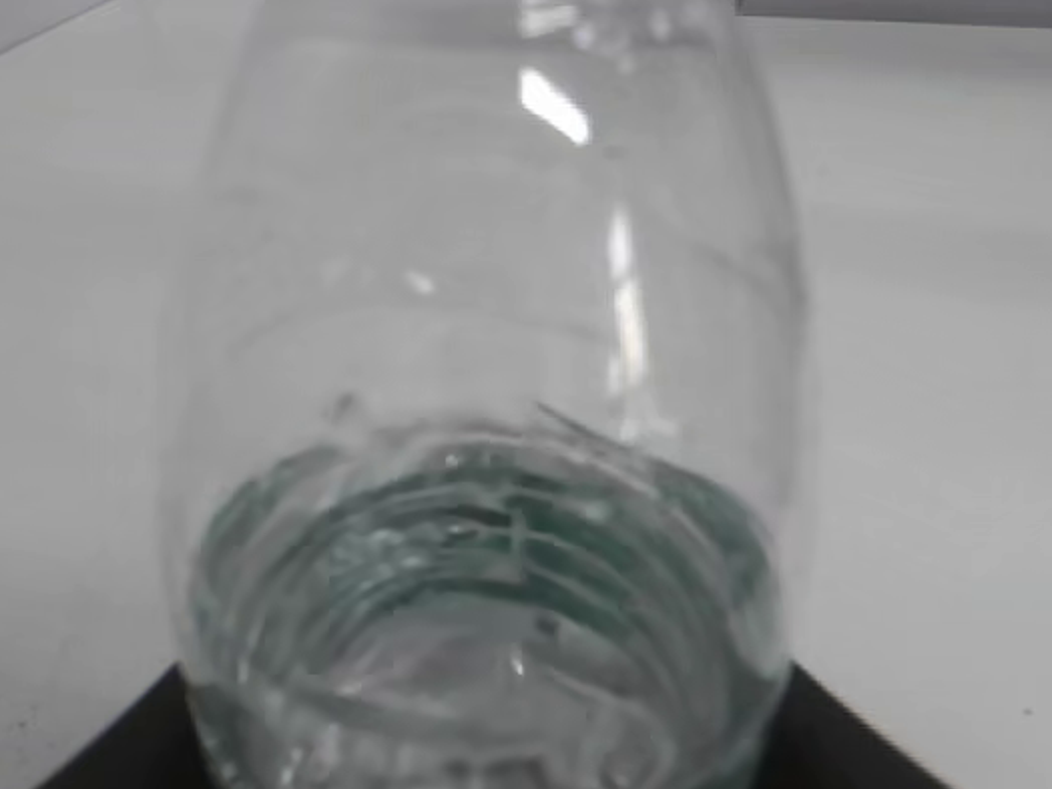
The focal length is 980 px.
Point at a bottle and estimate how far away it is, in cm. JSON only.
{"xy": [486, 328], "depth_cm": 31.0}
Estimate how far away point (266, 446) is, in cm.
26.9
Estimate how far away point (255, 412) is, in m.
0.282
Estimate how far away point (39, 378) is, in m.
0.298
